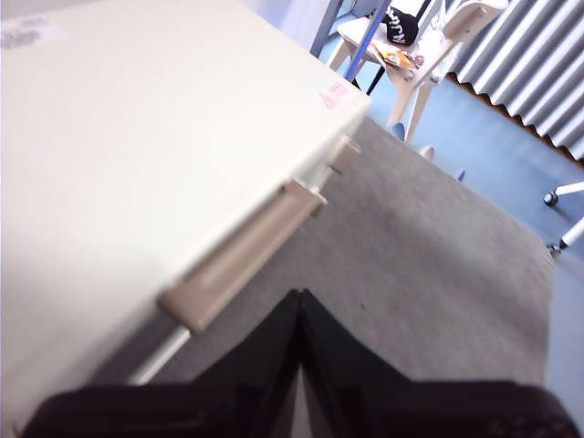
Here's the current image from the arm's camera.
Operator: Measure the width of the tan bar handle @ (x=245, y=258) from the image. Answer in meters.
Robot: Just about 0.027 meters.
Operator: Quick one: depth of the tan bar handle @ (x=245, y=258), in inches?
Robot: About 9.9 inches from the camera.
